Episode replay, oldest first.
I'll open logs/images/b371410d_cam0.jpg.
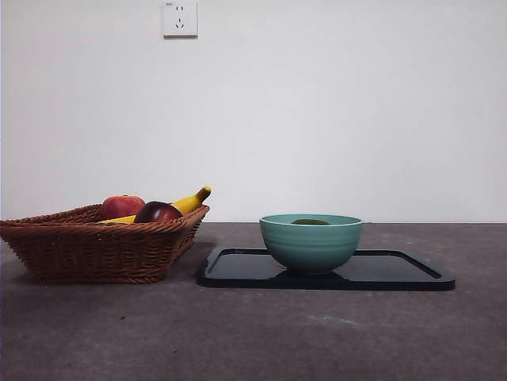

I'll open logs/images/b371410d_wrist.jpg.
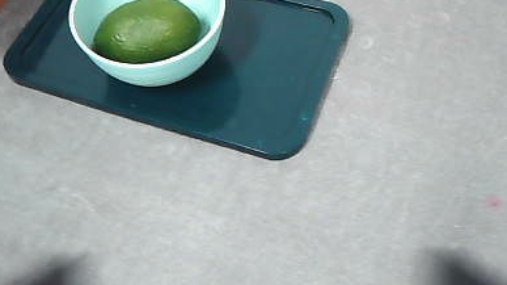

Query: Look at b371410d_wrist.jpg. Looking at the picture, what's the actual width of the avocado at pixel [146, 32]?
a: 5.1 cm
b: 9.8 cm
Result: a: 5.1 cm
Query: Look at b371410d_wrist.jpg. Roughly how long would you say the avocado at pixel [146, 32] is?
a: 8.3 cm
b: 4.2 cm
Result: a: 8.3 cm
